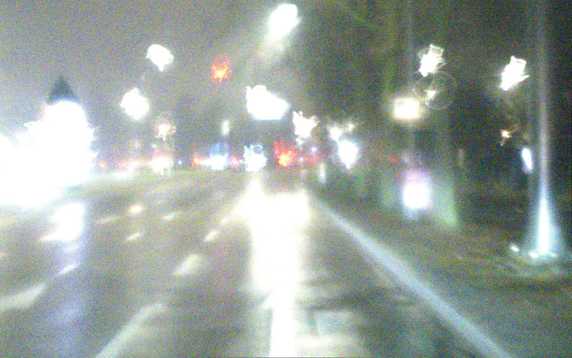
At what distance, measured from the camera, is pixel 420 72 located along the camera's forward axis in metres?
23.3

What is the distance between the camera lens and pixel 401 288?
1283cm

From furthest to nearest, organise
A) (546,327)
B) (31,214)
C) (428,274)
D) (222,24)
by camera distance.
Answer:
1. (222,24)
2. (31,214)
3. (428,274)
4. (546,327)

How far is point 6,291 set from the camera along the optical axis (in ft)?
39.8

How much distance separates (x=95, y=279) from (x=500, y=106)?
30.3 metres

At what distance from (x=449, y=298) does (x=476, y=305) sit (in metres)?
0.85

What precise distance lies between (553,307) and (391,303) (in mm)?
2215

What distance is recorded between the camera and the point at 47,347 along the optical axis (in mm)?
8652

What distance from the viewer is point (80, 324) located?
9.76m

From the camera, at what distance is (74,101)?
4713 centimetres

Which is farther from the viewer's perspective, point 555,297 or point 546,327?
point 555,297

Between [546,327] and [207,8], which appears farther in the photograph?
[207,8]

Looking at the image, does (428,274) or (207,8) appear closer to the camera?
(428,274)

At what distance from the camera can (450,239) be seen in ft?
57.2

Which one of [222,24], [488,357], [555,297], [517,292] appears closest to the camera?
[488,357]

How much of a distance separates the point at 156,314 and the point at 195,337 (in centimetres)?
145

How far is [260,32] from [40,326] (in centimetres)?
3147

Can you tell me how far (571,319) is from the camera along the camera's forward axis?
9.05 metres

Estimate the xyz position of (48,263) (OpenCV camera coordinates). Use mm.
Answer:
(-3612, 1336, 15622)

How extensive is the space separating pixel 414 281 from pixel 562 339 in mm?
5016

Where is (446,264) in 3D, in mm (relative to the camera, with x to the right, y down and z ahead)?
(2219, 1201, 13918)

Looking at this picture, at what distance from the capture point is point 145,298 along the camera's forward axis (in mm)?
11608

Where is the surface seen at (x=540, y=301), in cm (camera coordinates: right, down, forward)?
(257, 125, 1025)
